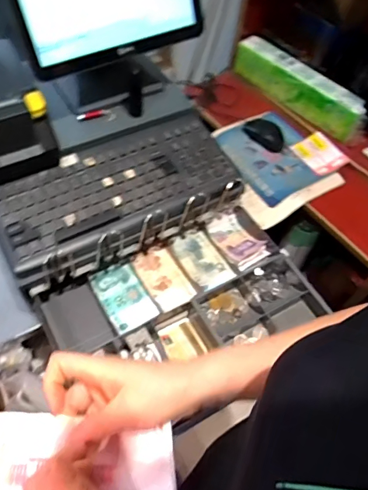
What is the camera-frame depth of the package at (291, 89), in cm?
93.2
